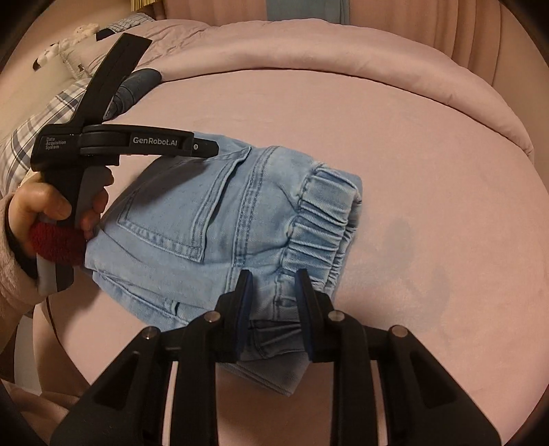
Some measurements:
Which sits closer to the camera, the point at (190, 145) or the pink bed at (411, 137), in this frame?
I'd say the point at (190, 145).
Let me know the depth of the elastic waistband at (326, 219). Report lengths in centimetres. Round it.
Estimated at 13 cm.
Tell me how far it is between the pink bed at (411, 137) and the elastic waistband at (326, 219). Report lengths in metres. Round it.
approx 0.23 m
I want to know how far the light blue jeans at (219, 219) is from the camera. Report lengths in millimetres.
Approximately 134 mm.
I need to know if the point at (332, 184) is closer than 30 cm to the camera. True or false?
true
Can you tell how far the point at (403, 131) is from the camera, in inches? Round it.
Maybe 10 in.
